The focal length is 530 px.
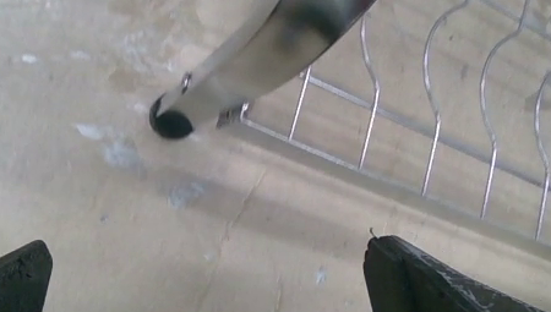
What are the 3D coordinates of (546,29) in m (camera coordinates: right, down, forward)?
(0.183, -0.085, 0.366)

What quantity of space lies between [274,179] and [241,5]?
0.09 m

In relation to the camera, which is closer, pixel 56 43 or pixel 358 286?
pixel 56 43

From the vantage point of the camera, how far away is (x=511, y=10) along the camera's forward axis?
0.35 meters

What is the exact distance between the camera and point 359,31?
1.003 ft

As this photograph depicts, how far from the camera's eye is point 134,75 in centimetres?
25.2

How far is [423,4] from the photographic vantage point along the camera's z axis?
0.33 metres

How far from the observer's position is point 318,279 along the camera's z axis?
0.934 ft

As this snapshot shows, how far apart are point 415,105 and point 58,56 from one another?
0.660 ft

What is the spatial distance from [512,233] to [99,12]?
0.28 metres

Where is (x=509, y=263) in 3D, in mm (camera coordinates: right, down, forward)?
(147, 68, 339)

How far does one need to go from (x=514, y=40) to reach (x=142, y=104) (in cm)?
24.9

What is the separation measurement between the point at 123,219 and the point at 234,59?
0.13 m

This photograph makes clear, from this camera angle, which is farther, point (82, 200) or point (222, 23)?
point (222, 23)

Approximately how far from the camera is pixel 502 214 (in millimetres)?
339

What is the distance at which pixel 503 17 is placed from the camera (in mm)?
352

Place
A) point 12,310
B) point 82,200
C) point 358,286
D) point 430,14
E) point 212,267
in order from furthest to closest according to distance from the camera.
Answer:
point 430,14
point 358,286
point 212,267
point 82,200
point 12,310

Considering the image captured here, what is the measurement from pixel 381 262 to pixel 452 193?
0.20 m

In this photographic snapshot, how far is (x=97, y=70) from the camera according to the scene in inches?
9.65

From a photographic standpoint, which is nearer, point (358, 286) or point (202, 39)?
point (202, 39)

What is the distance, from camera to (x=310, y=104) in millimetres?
290

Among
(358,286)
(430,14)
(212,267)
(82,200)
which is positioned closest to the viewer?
(82,200)

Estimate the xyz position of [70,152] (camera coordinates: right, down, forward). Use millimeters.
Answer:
(-95, -2, 238)
